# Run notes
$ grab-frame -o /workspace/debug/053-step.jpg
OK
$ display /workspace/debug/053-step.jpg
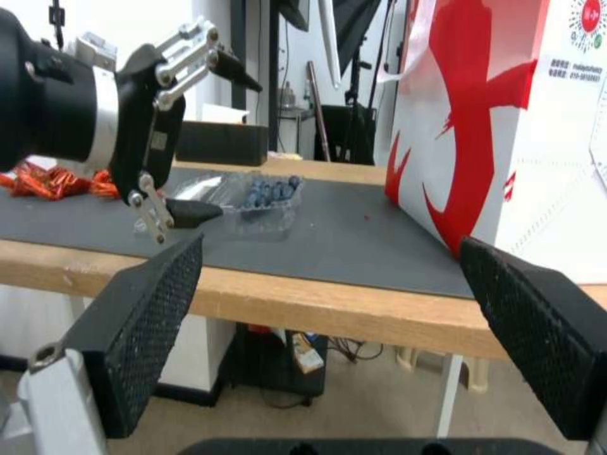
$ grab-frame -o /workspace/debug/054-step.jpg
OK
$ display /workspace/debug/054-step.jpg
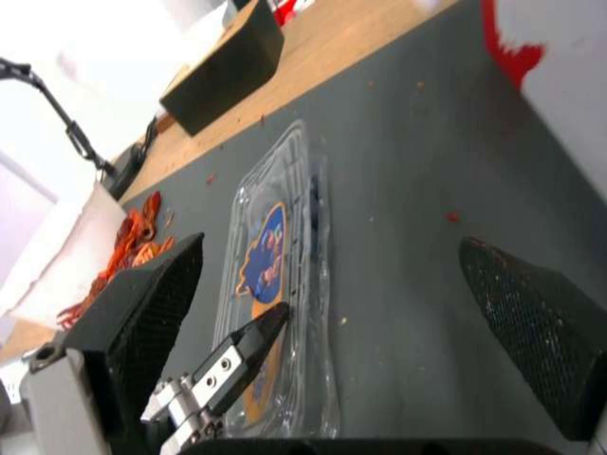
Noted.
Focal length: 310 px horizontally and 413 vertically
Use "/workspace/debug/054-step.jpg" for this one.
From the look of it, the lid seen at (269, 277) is twenty-five centimetres from the camera.
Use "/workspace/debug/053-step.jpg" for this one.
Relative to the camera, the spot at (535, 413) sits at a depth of one hundred twenty-three centimetres.
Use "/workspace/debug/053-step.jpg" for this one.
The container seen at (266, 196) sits forty-six centimetres from the camera.
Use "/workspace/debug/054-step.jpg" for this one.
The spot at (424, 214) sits twenty-three centimetres from the camera.
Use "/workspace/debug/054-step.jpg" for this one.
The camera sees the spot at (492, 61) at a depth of twenty-six centimetres.
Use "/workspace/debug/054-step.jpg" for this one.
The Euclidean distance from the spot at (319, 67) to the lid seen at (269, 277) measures twenty-nine centimetres.
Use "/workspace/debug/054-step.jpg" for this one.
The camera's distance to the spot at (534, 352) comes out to eight centimetres.
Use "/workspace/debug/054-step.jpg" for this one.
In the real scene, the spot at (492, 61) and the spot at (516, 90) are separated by four centimetres, point to point.
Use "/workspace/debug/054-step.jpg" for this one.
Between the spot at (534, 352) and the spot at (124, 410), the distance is ten centimetres.
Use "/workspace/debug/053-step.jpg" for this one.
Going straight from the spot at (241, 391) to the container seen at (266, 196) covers ninety-nine centimetres.
